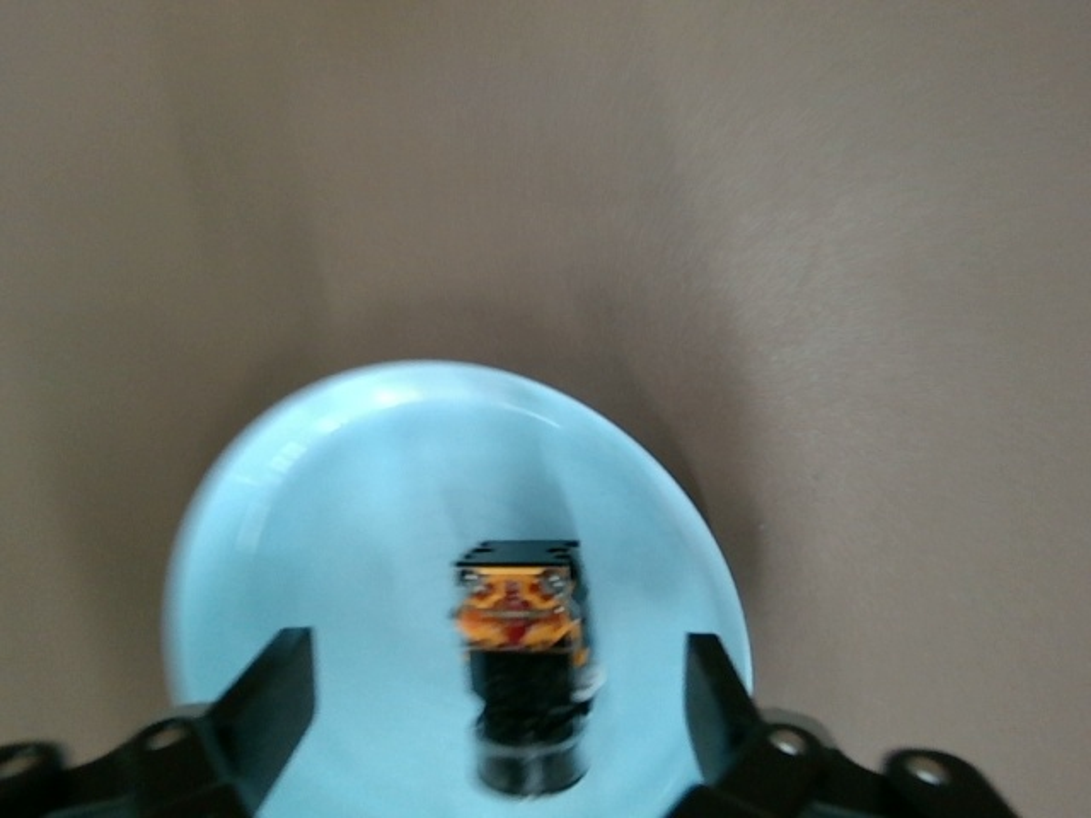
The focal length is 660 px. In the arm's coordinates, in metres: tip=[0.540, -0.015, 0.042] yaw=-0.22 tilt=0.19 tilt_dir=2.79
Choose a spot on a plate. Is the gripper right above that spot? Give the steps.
Plate: pixel (331, 520)
Where the gripper would land: (519, 626)
Error right in the image ≈ -0.069 m
Error up in the image ≈ 0.020 m
Image right, in the arm's axes = (cos(yaw), sin(yaw)) = (cos(-0.22), sin(-0.22)) = (0.976, -0.218)
Image up, in the arm's axes = (-sin(yaw), cos(yaw)) = (0.218, 0.976)
Move = error right × image right + error up × image up = -0.069 × (0.976, -0.218) + 0.020 × (0.218, 0.976) = (-0.063, 0.035) m
Goal = tip + move = (0.540, -0.015) + (-0.063, 0.035) = (0.477, 0.020) m
Length of the move = √((-0.063)² + 0.035²) = 0.072 m
Lined up (within 0.02 m)? 0.072 ≥ 0.02, so no
